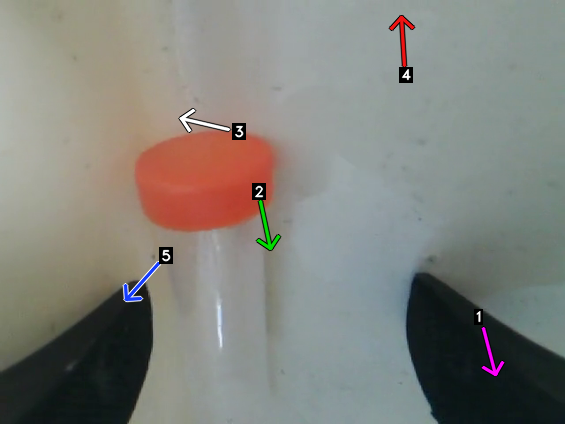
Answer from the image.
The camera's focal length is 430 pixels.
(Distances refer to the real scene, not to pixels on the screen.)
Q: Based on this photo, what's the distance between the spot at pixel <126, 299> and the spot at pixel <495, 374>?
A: ~77 mm
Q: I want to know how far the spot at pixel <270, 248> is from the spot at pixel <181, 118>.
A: ~43 mm
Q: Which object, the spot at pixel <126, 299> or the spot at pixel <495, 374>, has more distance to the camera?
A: The spot at pixel <126, 299>
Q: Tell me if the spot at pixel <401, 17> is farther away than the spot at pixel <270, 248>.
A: No
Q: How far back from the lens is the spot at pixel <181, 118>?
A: ~109 mm
